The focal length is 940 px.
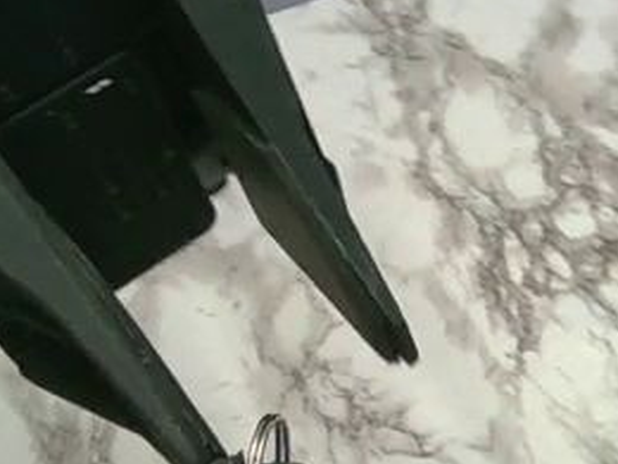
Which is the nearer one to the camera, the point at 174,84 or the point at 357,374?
the point at 174,84

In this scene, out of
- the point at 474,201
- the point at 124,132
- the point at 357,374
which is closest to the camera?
the point at 124,132

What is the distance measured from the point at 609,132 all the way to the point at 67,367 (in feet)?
1.48

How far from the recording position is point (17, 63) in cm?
18.8

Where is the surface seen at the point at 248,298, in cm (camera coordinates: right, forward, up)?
(-3.4, 51.8, -3.7)

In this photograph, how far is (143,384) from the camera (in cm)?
16.0

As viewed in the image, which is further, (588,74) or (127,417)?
(588,74)

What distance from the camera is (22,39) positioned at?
0.612 ft

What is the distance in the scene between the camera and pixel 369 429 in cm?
44.6

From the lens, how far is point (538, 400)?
44.4 cm

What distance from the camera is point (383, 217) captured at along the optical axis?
21.56 inches

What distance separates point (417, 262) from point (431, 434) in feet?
0.37

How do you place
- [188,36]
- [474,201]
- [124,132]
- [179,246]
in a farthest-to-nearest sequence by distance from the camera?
1. [474,201]
2. [179,246]
3. [124,132]
4. [188,36]

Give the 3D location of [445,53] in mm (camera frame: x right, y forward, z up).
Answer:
(92, 651, 118)

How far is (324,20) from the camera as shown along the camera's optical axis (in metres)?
0.70

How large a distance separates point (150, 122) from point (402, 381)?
287mm

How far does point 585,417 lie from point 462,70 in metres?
0.28

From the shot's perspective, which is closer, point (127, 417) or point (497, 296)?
point (127, 417)

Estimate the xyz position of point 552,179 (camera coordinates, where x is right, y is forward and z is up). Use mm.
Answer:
(140, 550, 29)

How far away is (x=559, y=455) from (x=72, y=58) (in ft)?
1.02

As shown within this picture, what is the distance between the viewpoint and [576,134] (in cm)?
57.6

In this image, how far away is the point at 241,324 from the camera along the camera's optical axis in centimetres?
50.6

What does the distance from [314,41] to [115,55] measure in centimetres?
49.8
